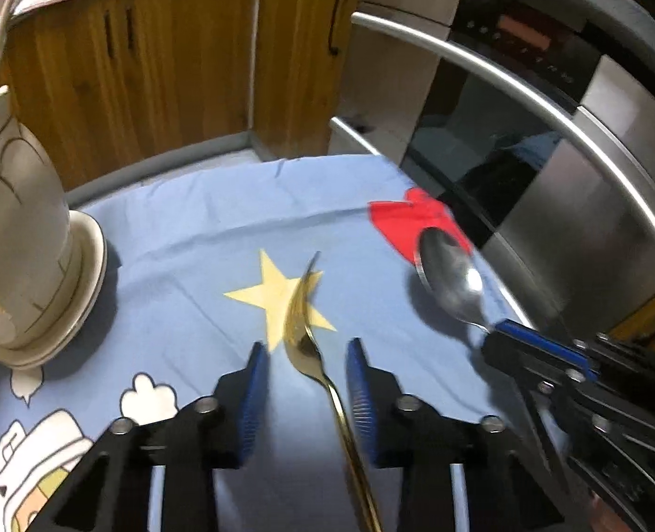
Tell me the distance between the camera and pixel (424, 453). Use cm. Leave out the unit.

5.8

Depth-wise, how much farther is pixel (160, 64) than pixel (432, 268)? Use cm. Leave out the unit.

45.7

Pixel (293, 451): more than 5 centimetres from the lens or not?

Yes

Need depth of pixel (355, 439) from the camera. Use cm. Leave out the unit.

10.7

What's the distance to pixel (161, 125) from the camera position? Use cm. Leave out the unit.

75.8

how far between pixel (293, 451) and pixel (161, 125)
Use cm. Leave out the unit.

99.9

Tell me the distance between the camera and pixel (147, 100). Use cm. Leave out the unit.

65.5

